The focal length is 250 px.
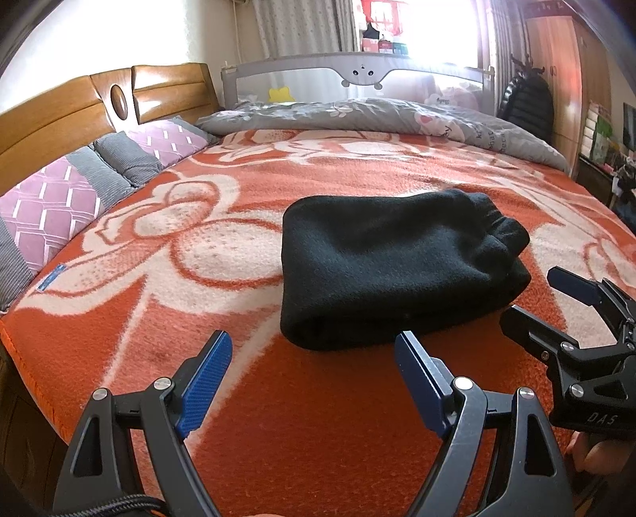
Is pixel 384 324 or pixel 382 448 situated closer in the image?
pixel 382 448

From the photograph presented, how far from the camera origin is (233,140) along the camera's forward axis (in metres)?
0.962

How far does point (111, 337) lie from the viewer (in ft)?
0.621

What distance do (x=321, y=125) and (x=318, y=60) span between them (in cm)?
91.3

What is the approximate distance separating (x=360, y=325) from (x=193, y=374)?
119 millimetres

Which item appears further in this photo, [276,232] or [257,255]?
[276,232]

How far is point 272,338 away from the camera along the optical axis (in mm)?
192

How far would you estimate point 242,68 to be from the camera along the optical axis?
4.310 feet

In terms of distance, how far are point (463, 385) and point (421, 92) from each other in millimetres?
1918

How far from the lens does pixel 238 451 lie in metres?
0.118

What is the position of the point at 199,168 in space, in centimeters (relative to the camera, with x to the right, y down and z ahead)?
(-35.7, -31.1, 67.6)

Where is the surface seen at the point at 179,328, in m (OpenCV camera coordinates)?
(-0.126, 0.059, 0.203)

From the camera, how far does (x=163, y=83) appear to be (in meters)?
0.898

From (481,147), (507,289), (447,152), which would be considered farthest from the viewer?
(481,147)

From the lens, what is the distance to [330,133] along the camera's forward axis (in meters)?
0.864

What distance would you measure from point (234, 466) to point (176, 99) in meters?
1.628

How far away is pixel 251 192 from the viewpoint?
0.446 meters

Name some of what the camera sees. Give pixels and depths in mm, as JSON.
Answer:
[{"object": "black pants", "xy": [394, 263], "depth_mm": 175}]
